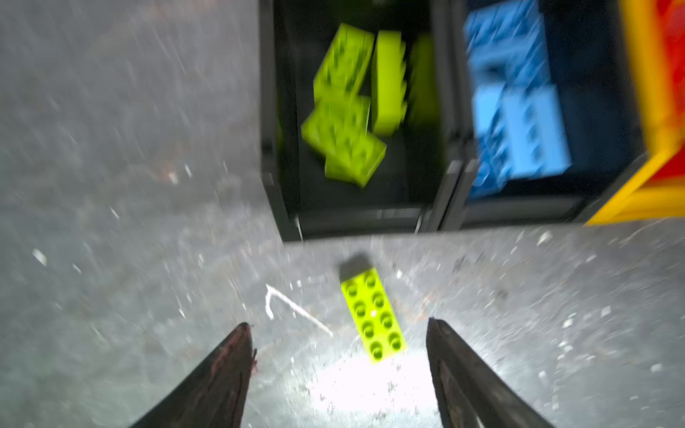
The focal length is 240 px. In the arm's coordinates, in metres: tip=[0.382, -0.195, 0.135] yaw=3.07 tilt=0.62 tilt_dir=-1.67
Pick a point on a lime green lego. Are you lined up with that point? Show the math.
Lime green lego: at (365, 295)
Going straight down, the gripper lands at: (336, 286)
Offset right in the image ~ 0.022 m
Offset up in the image ~ -0.003 m
Image right, in the arm's axes = (cos(yaw), sin(yaw)) = (cos(3.07), sin(3.07)) = (-0.997, 0.072)
Image up, in the arm's axes = (-sin(yaw), cos(yaw)) = (-0.072, -0.997)
Move = offset right * image right + offset up * image up = 0.022 * (-0.997, 0.072) + (-0.003) * (-0.072, -0.997) = (-0.022, 0.005) m
Target = tip + move = (0.382, -0.195) + (-0.022, 0.005) = (0.360, -0.190) m
Distance to move = sqrt((-0.022)**2 + 0.005**2) = 0.023 m
Lined up (within 0.02 m)? 0.023 >= 0.02, so no
